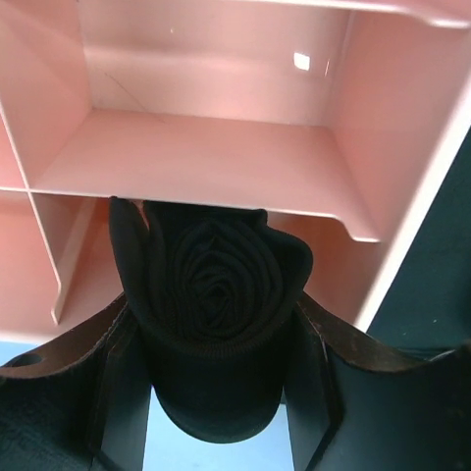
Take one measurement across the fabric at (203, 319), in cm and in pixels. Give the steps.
Physical span ~ 7.2 cm
Edge pixels: (194, 436), (213, 207)
Apparent span = sqrt((213 - 194)**2 + (436 - 207)**2) = 230 px
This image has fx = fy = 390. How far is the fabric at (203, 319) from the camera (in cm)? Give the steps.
Distance from the camera = focal length * physical span / apparent span = 390 * 7.2 / 230 = 12.2 cm
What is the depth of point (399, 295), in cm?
23.8
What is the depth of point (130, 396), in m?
0.10
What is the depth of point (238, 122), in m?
0.17
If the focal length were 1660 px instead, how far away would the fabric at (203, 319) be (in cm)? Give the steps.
Distance from the camera = focal length * physical span / apparent span = 1660 * 7.2 / 230 = 52.0 cm
